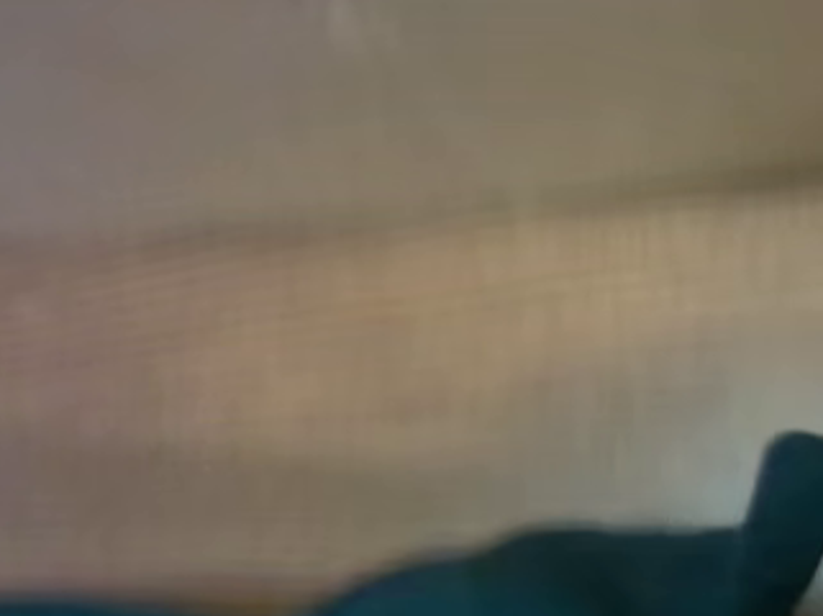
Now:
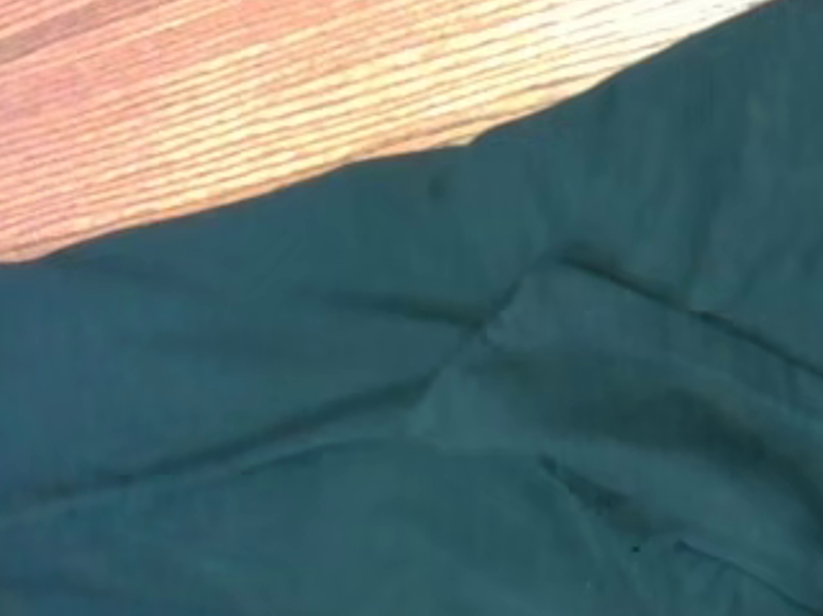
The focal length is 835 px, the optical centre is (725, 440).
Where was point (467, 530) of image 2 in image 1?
out of view
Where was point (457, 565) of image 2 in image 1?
out of view
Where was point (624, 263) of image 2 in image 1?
out of view
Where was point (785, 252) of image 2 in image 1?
out of view
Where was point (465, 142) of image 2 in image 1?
out of view
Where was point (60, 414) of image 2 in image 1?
out of view
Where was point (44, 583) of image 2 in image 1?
out of view
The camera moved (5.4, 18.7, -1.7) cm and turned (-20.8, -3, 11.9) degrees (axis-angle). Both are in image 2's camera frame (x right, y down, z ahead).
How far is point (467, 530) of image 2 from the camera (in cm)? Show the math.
Same point in image 1: out of view, so can't triangulate
Estimated depth ≈ 33.6 cm
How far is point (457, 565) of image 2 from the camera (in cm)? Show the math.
Same point in image 1: out of view, so can't triangulate
Estimated depth ≈ 33.9 cm
